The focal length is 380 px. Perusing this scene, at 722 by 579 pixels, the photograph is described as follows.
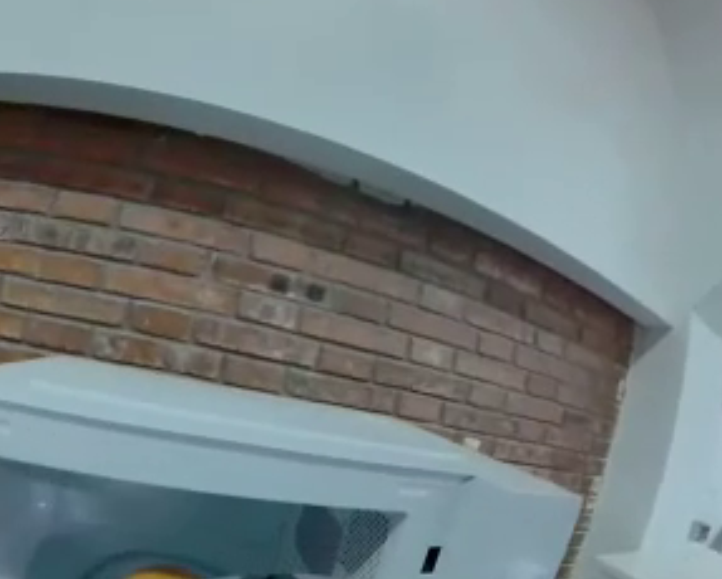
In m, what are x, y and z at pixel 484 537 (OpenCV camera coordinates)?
(0.098, 0.171, 0.236)

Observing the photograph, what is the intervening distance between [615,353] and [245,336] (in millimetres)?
1129

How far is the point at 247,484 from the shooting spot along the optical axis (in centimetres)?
18.5

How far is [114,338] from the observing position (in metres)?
0.573

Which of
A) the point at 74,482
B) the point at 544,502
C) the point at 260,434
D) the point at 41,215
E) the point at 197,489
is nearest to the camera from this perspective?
the point at 197,489

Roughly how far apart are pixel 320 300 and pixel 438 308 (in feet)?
0.900

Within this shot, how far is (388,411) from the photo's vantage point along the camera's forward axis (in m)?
0.778

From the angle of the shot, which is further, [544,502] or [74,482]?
[74,482]

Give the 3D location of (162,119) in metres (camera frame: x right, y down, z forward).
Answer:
(-0.323, -0.312, 0.605)

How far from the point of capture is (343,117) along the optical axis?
665mm

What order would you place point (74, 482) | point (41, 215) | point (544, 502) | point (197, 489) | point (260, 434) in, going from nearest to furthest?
point (197, 489), point (260, 434), point (544, 502), point (74, 482), point (41, 215)

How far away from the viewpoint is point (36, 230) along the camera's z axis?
0.539 metres

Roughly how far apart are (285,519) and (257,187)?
587mm

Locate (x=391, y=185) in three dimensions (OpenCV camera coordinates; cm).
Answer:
(5.9, -19.9, 75.7)

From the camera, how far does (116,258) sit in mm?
595

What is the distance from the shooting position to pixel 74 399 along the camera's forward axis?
165mm

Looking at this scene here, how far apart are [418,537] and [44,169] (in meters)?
0.804

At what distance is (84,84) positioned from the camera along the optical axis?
19.70 inches

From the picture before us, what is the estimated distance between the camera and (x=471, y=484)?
24.6 centimetres

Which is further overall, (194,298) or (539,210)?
(539,210)

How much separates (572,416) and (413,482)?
1.014 metres

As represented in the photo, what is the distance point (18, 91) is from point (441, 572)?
0.879 meters

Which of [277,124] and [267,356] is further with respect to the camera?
[267,356]
